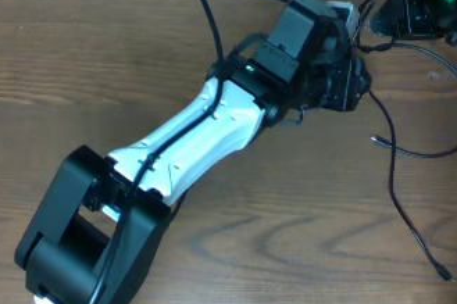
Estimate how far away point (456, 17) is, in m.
0.650
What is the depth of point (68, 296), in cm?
49.5
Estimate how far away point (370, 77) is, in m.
0.821
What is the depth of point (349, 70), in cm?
74.6
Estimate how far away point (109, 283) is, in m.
0.479
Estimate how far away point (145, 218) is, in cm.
46.5
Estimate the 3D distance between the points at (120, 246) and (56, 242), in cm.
5.6
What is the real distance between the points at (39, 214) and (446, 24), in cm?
45.5
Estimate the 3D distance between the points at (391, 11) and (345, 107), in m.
0.124
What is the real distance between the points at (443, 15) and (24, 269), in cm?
47.9
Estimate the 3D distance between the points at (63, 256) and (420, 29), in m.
0.431
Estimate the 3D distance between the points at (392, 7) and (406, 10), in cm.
7.7
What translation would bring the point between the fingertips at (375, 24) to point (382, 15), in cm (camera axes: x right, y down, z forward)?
0.3, -0.6, -2.2
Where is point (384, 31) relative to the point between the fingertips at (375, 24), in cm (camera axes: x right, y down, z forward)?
0.4, 1.2, -2.2
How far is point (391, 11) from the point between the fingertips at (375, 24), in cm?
3.1
